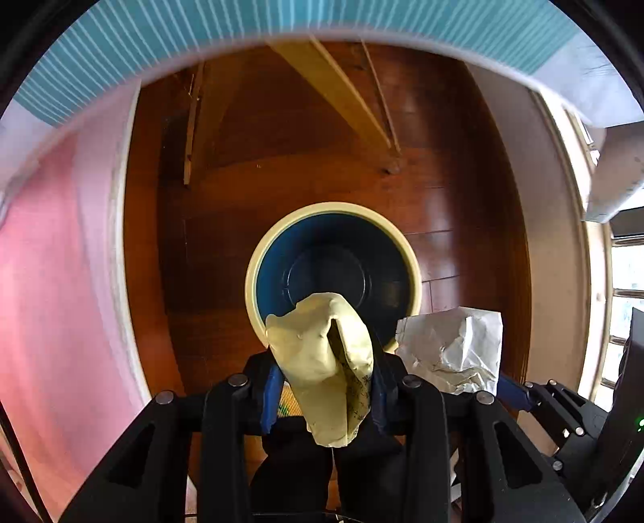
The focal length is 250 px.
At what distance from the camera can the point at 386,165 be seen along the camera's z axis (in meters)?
0.527

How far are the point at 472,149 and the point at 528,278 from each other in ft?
1.355

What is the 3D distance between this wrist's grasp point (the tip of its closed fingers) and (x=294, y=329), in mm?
45

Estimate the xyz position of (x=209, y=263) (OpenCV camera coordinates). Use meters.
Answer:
(-0.264, -0.020, 0.544)

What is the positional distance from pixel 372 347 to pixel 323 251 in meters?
0.420

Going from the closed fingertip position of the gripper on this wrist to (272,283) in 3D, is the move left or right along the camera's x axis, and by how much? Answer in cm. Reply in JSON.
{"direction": "left", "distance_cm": 8.5}

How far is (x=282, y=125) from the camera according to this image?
544 mm

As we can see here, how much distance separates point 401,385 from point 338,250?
1.461 feet

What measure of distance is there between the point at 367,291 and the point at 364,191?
0.239m

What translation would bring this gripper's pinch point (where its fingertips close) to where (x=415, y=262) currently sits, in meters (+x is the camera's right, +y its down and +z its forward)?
(0.131, -0.048, 0.194)

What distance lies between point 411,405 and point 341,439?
0.049m

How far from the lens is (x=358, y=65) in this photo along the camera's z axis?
0.557 metres

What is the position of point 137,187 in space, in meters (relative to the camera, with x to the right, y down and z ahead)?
(-0.322, -0.148, 0.329)

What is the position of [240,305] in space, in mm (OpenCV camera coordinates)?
(-187, 79, 554)

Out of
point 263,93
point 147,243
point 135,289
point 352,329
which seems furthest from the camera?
point 263,93

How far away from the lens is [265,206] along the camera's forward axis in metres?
0.549

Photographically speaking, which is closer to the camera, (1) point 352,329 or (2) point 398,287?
(1) point 352,329

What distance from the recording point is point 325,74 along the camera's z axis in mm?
204

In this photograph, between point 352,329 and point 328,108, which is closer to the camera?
point 352,329

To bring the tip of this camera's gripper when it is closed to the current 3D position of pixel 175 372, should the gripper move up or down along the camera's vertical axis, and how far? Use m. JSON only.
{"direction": "down", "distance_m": 0.166}

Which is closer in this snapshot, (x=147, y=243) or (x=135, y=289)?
(x=135, y=289)

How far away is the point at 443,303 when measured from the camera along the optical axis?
58.4 centimetres

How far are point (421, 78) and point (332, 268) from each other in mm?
685

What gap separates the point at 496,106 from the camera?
46.3 cm

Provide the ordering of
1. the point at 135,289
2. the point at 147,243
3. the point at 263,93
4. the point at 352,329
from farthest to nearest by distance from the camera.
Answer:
the point at 263,93 > the point at 147,243 > the point at 135,289 > the point at 352,329

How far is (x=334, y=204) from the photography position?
12.65 inches

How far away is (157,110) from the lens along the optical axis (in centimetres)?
35.3
